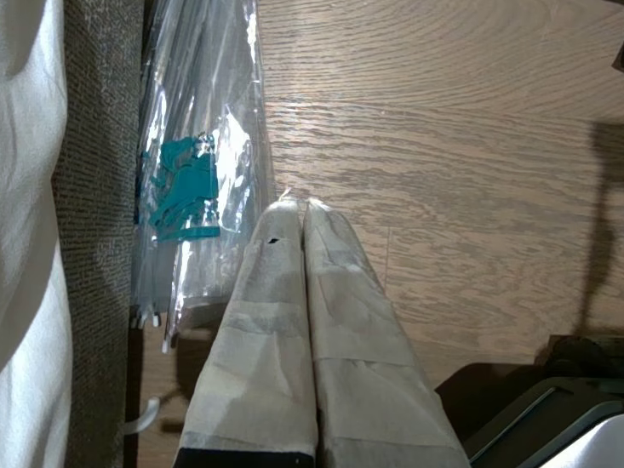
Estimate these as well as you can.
how far away is the spot at pixel [174, 300] from the camera in this shot
In cm, please. Roughly is fine. Leave out the unit.
54

What's the camera's distance to the spot at pixel [57, 78], in cm? Roughly is fine. Leave out the unit.
26

does the spot at pixel [486, 362] sit further than 53 centimetres away from the lens
yes

What distance separates the spot at pixel [623, 17] from the camera, in cm? Roughly is fine. Leave out the unit.
66

